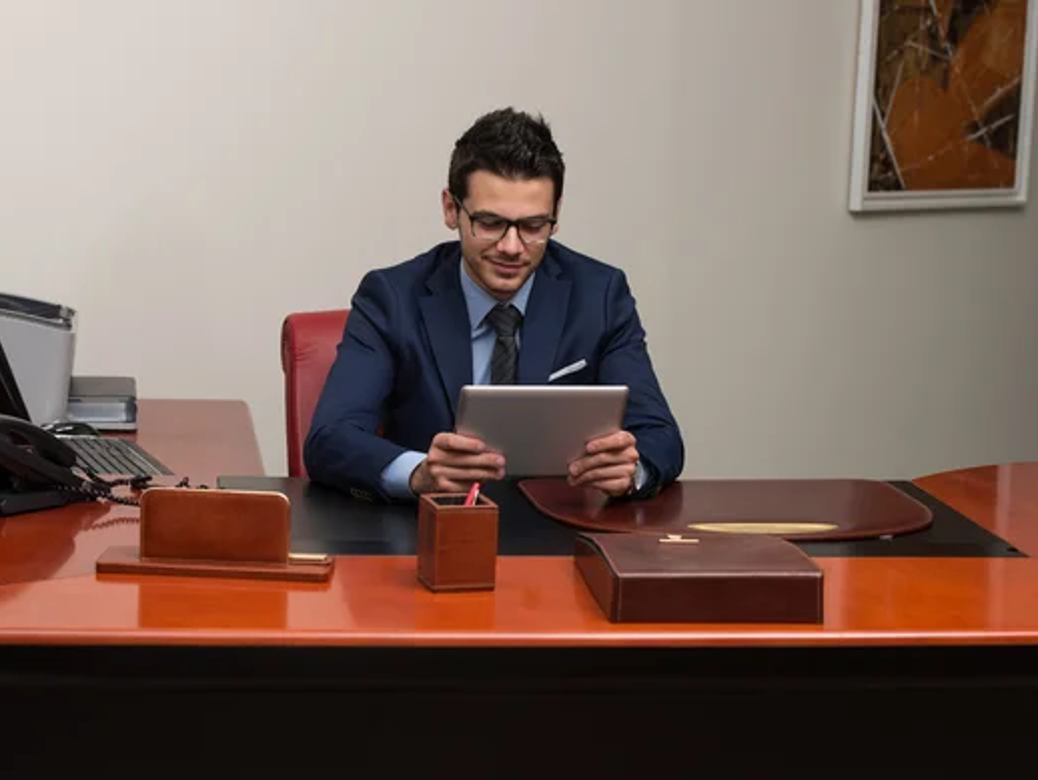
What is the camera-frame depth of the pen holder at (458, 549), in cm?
183.7
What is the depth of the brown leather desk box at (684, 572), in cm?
175.2
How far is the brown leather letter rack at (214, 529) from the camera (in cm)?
189.2
